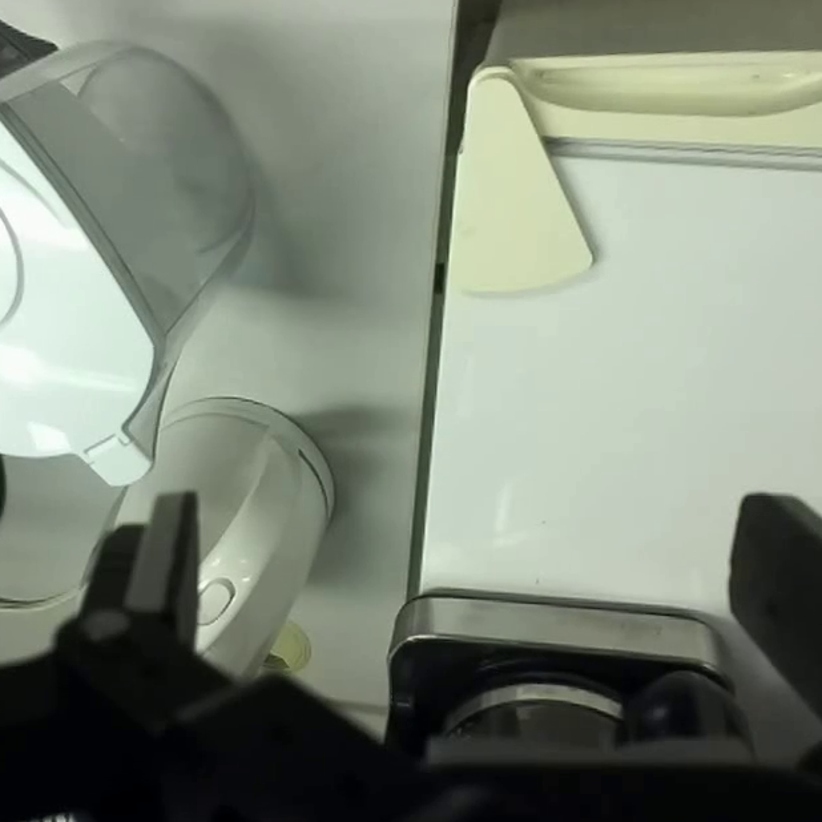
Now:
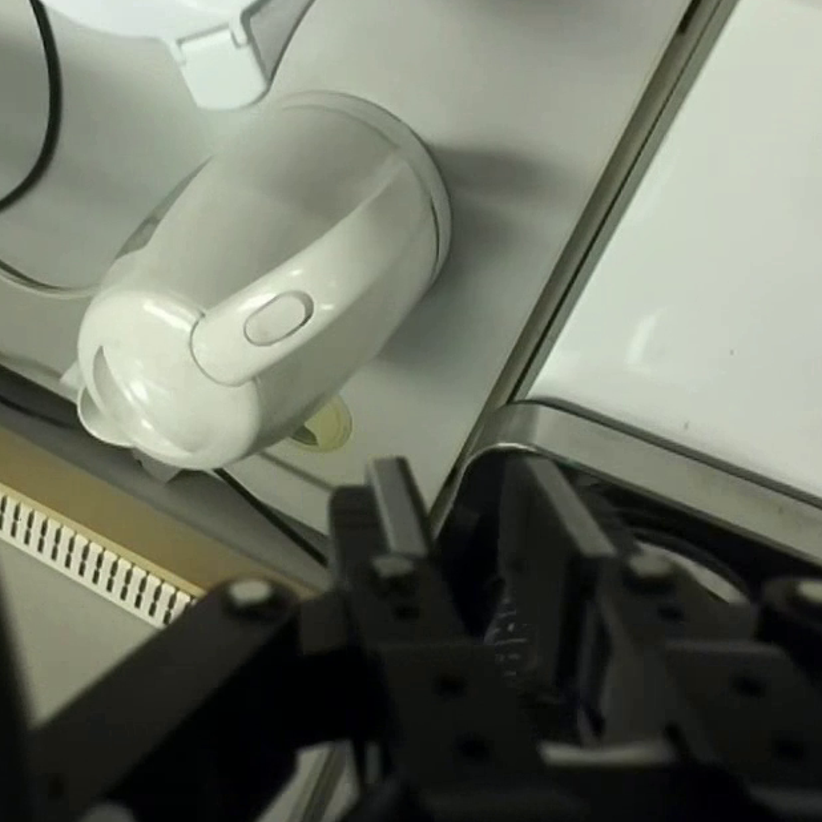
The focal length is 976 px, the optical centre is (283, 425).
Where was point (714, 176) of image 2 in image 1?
[478, 412]
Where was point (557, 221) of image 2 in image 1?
[406, 443]
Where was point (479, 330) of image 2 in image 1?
[381, 538]
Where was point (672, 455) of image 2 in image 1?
[535, 605]
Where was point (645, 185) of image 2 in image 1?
[437, 429]
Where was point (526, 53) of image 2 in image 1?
[337, 339]
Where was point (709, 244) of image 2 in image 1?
[495, 454]
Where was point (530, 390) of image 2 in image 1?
[420, 587]
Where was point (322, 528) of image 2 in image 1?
hidden
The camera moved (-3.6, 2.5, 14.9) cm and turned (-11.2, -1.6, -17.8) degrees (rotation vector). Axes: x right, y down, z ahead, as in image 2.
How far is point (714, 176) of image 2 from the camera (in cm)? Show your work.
Same point in image 1: (478, 412)
Lens distortion: small
Corrected for the turn = (478, 412) rotated by (11.2, 1.6, 17.8) degrees = (534, 287)
Parallax in x = 534 − 714 = -180 px
Pixels from centre = 534 − 283 = 251 px
Depth = (focal length × move right − pixels from centre × move ahead) ÷ parallax = (976 × (-3.6) − 251 × 14.9) ÷ (-180) = (-3513.6 − 3739.9) ÷ (-180) = -7253.5 ÷ (-180) = 40.3 cm
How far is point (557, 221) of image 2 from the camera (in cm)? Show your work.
Same point in image 1: (406, 443)
Lens distortion: small
Corrected for the turn = (406, 443) rotated by (11.2, 1.6, 17.8) degrees = (453, 295)
Parallax in x = 453 − 557 = -104 px
Pixels from centre = 453 − 283 = 170 px
Depth = (focal length × move right − pixels from centre × move ahead) ÷ parallax = (976 × (-3.6) − 170 × 14.9) ÷ (-104) = (-3513.6 − 2533) ÷ (-104) = -6046.6 ÷ (-104) = 58.1 cm
